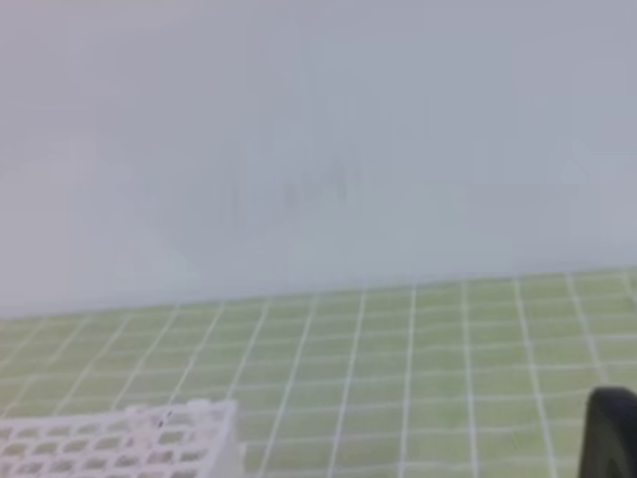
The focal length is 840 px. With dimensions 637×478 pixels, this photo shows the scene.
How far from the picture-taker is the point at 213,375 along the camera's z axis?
699 mm

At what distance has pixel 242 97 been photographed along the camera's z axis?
2.539ft

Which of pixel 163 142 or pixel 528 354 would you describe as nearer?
pixel 528 354

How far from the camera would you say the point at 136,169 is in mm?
811

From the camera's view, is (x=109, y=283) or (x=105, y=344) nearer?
(x=105, y=344)

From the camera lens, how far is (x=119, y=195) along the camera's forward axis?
0.823 m

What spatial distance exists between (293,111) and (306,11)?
3.45 inches

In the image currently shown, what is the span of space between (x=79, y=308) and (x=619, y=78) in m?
0.567

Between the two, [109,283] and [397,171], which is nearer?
[397,171]

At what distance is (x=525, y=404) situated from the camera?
0.591 m

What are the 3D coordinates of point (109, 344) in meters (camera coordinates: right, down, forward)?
(-0.196, 0.100, 0.788)

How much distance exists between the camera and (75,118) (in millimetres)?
798

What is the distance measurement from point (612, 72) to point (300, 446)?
1.378 ft

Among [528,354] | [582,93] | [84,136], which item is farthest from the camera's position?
[84,136]

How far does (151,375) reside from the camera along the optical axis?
716 millimetres

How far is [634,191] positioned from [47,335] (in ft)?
1.885

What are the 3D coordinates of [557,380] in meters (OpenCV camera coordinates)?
(0.175, 0.104, 0.615)

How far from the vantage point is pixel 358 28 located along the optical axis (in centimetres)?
74.0

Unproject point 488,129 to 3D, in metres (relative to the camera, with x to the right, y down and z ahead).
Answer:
(0.153, -0.098, 0.760)

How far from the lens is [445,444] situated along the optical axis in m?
0.557

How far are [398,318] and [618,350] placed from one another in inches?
7.56

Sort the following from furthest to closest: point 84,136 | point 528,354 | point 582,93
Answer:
point 84,136 > point 582,93 > point 528,354

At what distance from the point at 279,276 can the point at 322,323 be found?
0.298 ft
